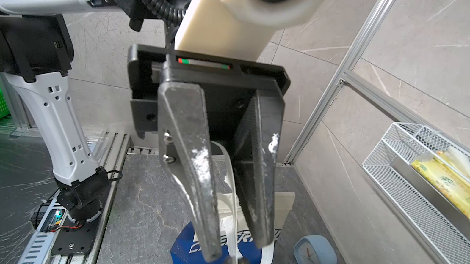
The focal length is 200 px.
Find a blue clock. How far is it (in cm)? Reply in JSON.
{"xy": [314, 253], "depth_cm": 53.4}
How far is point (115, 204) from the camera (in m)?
0.544
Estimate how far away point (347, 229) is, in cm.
68.9
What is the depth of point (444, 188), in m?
0.359
